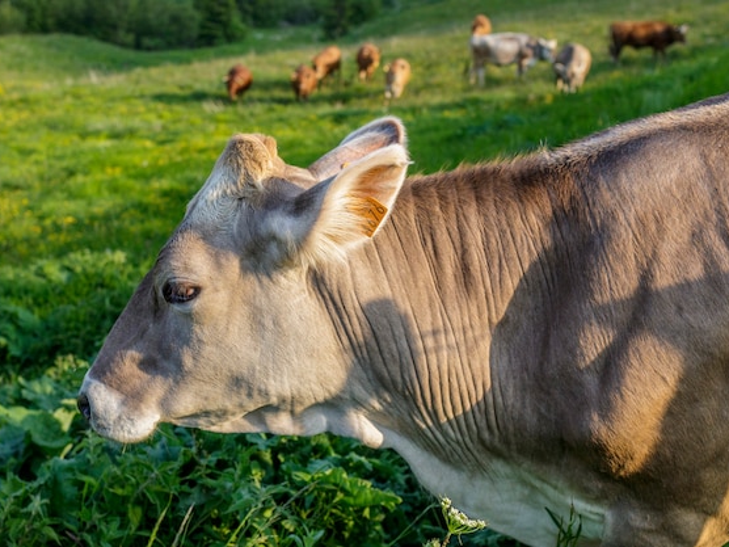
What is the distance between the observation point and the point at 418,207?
11.0 ft

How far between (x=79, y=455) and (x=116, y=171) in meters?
11.7

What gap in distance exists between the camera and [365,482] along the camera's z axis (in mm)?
3991

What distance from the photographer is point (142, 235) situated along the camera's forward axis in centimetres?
1077

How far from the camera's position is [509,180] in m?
3.35

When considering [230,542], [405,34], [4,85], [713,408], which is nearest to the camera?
[713,408]

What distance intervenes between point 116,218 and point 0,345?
472 centimetres

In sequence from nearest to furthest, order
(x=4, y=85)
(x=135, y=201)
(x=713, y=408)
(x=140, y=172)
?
(x=713, y=408), (x=135, y=201), (x=140, y=172), (x=4, y=85)

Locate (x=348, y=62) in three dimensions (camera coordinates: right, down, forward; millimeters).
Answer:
(-597, -7681, 31838)

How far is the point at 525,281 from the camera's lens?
3.19 meters

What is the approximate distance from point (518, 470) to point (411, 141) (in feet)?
38.2

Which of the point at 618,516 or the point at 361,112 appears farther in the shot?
the point at 361,112

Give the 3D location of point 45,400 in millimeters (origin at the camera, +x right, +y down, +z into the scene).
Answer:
(-1979, 788, 5391)

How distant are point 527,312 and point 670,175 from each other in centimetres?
68

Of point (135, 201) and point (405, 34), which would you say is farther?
point (405, 34)

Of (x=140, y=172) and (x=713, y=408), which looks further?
(x=140, y=172)

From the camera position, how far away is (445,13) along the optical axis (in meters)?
47.2

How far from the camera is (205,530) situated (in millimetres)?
3921

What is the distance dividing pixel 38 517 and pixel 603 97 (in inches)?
378

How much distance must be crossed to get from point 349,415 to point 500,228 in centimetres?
91

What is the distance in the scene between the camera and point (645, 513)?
3.03 meters

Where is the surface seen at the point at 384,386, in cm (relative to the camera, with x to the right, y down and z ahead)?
(8, 43, 330)

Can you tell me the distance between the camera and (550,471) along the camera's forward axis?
311cm
